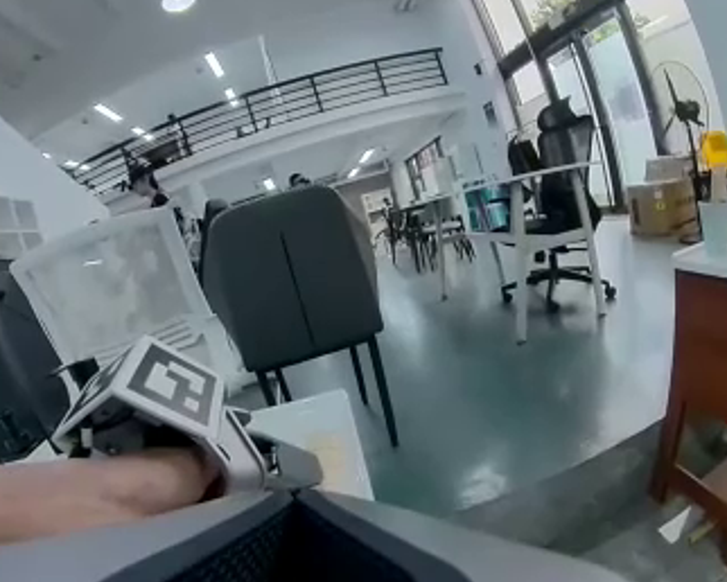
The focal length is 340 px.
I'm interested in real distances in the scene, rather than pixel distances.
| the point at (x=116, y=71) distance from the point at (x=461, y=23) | 18.2 feet |
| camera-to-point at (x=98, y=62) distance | 12.8 feet |
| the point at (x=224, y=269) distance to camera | 2.3 feet |
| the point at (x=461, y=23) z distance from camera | 15.4 feet |
